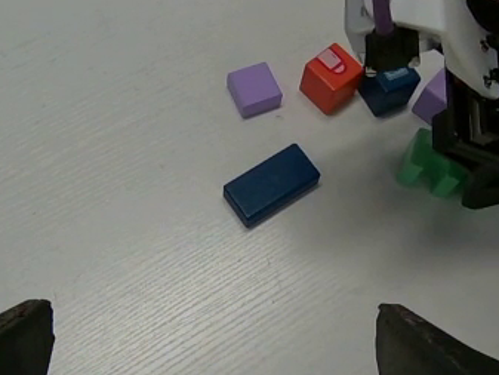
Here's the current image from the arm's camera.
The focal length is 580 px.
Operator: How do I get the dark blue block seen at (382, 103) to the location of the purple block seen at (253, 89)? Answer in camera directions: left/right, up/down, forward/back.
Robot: Left: 3.5 in, up: 0.4 in and forward: 0.1 in
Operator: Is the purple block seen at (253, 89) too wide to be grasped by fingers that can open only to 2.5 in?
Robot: No
